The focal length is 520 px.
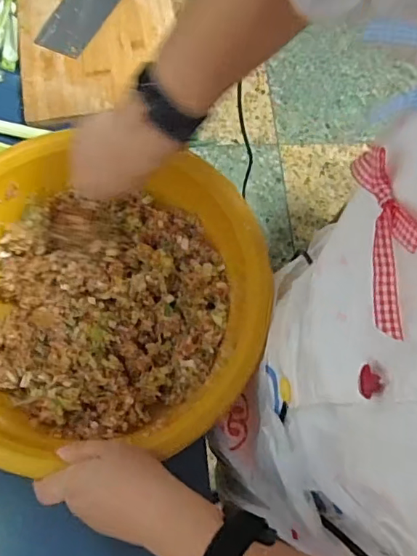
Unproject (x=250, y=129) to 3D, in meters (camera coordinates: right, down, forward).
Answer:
(0.124, -0.463, 1.593)

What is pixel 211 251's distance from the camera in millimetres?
572

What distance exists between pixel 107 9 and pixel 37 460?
0.655 m

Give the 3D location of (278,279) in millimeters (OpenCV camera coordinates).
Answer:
(65, 0, 508)

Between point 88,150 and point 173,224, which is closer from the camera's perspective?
point 88,150

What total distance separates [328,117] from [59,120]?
1.141 meters

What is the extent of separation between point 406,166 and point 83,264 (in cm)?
42.3

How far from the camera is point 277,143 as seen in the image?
1.587 metres

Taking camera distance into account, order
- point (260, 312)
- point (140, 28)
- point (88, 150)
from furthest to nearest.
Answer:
point (140, 28)
point (260, 312)
point (88, 150)

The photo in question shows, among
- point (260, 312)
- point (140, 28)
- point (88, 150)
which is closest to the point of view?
point (88, 150)

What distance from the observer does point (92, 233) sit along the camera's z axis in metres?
0.577

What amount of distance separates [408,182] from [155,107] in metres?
0.210

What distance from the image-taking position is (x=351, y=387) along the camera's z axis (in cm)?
28.2

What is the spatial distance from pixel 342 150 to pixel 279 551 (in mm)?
1406

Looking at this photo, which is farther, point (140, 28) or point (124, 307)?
point (140, 28)

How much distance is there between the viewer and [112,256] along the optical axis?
1.909 feet

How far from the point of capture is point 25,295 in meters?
0.588

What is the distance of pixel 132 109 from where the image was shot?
1.351ft

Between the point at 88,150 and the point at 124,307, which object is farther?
the point at 124,307

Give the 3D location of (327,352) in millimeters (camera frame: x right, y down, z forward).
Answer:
(65, 41, 304)

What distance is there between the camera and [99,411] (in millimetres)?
531

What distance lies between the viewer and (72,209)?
590 millimetres

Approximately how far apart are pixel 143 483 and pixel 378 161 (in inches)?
11.12
